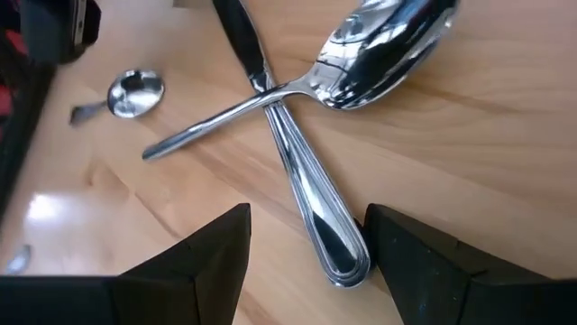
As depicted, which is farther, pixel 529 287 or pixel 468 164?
pixel 468 164

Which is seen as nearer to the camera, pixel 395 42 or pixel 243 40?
pixel 395 42

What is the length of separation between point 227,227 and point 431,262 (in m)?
0.05

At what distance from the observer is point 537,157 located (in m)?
0.08

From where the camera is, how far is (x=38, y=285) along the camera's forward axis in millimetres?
35

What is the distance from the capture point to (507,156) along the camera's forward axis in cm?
8.4

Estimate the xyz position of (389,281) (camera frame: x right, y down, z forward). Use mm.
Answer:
(32, 38, 95)

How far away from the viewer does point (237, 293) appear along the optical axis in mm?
88

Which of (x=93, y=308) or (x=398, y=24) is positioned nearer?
(x=93, y=308)

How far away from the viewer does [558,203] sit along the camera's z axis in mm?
77

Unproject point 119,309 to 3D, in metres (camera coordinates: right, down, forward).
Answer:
(-0.022, 0.018, 0.037)

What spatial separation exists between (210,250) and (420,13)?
3.42 inches

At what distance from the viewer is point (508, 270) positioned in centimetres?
5.9

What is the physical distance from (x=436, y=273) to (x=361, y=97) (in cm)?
5.9

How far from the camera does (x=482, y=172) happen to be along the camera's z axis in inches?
3.42

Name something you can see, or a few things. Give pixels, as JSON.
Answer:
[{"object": "knife", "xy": [297, 171]}, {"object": "spoon", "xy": [379, 45]}]

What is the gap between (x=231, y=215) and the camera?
92mm
